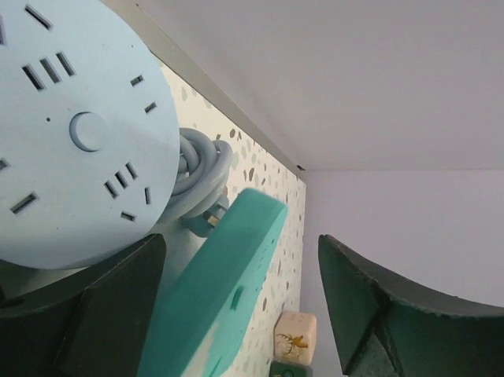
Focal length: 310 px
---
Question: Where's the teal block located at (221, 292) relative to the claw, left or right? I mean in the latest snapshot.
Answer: left

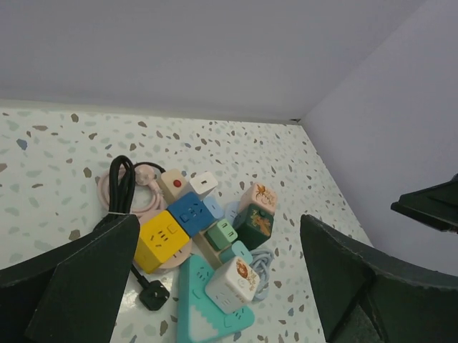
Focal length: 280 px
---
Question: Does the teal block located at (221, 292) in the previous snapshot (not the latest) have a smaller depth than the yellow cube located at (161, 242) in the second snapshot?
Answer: yes

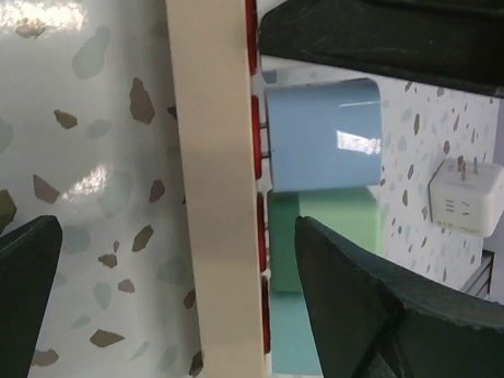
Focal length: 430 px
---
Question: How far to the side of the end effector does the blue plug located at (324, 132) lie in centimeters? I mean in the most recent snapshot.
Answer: 5.5 cm right

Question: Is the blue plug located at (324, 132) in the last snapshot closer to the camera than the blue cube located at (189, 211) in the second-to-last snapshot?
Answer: yes

